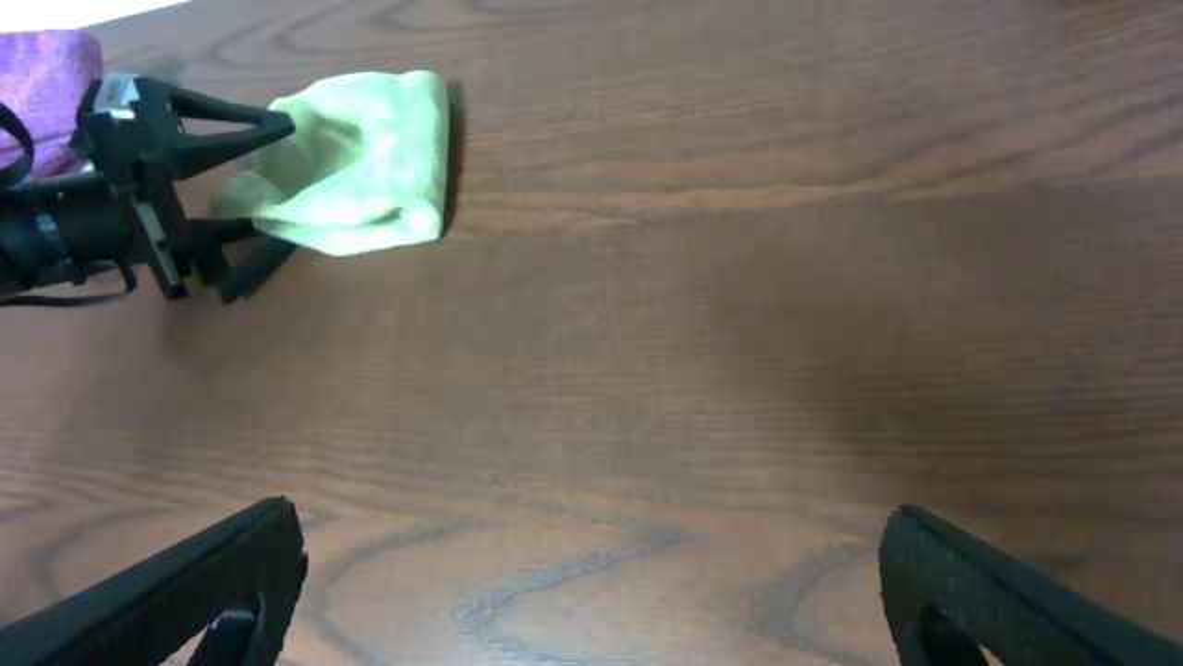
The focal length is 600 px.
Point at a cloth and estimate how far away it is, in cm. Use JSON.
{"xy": [339, 191], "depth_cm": 38.0}
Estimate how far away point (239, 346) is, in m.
0.407
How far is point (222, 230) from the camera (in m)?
0.411
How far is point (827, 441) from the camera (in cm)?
28.1
